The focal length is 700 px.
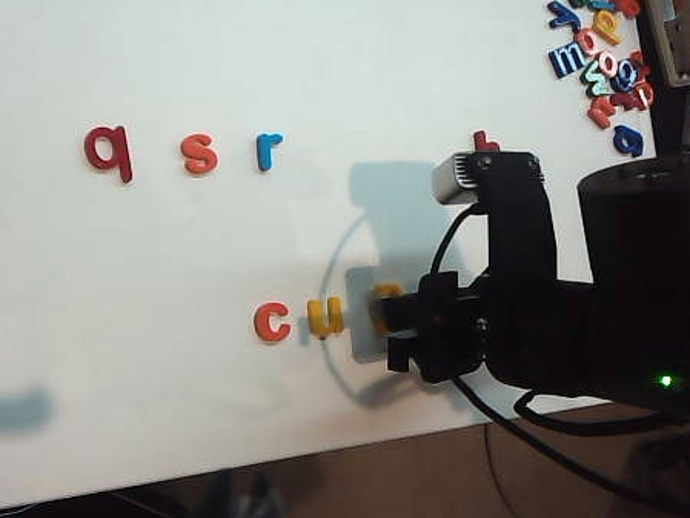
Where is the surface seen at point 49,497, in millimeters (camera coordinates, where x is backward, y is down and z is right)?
(-359, 122, -151)

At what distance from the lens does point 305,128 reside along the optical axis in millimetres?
458

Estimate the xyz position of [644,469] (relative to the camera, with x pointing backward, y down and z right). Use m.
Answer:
(-1.656, 0.474, 0.676)

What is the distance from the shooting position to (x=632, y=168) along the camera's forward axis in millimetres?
324

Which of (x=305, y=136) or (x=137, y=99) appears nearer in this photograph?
(x=137, y=99)

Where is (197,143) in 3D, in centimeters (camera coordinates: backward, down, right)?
(-41.3, -6.9, -8.9)

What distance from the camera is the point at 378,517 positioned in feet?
4.27

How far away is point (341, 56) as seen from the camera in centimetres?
47.8

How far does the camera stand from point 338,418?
449 millimetres

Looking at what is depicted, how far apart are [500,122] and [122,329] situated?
1.084 feet

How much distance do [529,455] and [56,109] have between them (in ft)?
4.36

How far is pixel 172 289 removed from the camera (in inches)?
15.78

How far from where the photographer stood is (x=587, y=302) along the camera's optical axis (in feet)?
1.12

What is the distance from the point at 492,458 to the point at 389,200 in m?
1.08

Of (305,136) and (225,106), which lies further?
(305,136)

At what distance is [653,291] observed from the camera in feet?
0.99

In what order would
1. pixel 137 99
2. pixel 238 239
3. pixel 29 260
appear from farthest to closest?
pixel 238 239, pixel 137 99, pixel 29 260

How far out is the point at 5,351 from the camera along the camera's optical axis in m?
0.35

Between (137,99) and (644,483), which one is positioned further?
(644,483)

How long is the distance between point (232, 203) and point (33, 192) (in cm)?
11.5

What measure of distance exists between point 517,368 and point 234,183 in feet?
0.64

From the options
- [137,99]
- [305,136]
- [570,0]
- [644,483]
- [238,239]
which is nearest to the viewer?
[137,99]

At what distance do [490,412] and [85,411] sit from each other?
0.26 metres
